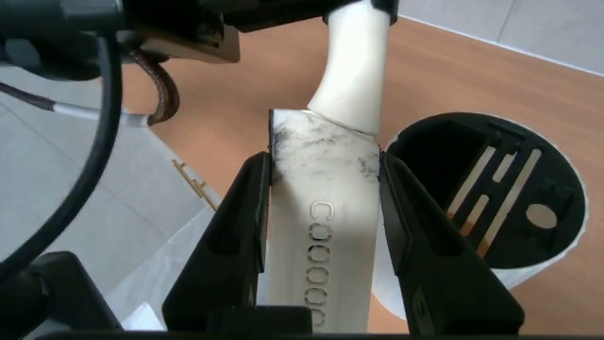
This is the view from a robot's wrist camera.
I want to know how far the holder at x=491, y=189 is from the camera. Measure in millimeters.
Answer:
221 millimeters
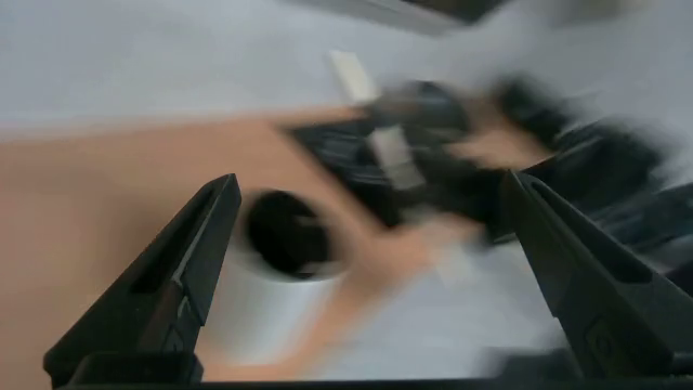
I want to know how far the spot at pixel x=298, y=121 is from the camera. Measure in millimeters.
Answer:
1038 millimeters
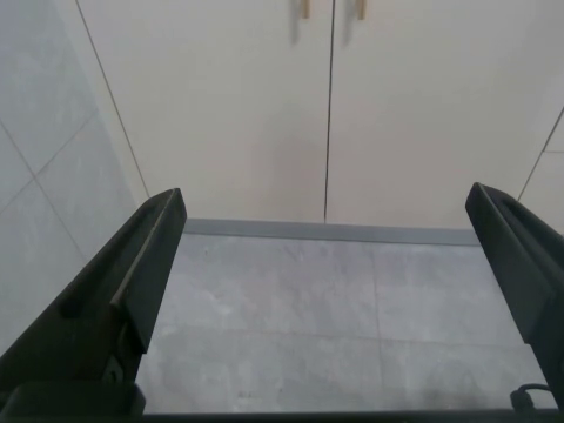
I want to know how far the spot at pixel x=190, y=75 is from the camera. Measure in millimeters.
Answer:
660 millimeters
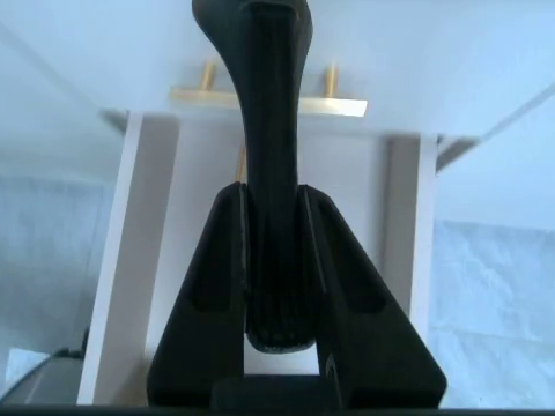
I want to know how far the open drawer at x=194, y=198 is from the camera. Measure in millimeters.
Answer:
545 millimeters
